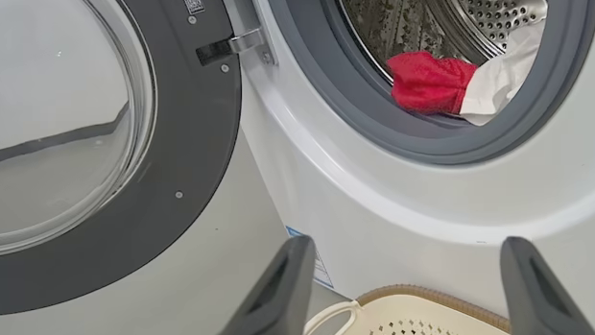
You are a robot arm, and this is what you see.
Q1. How far back from the lens is pixel (74, 97) in cm? Digits only.
A1. 48.6

Q2. Compute the norm of the vector from pixel (416, 307) to pixel (81, 265). I need it in cm. Digits only.
A2. 36.6

Q3. Checking: how far is pixel (81, 265) from my camera right now in cm? Digits only.
A3. 54.5

Q4. Please tell me the depth of pixel (99, 46) as seen from the camera. I need it in cm. Digits only.
A4. 48.0

Q5. So how far away from us is pixel (390, 175) in this picture in cm? Digits only.
A5. 50.4

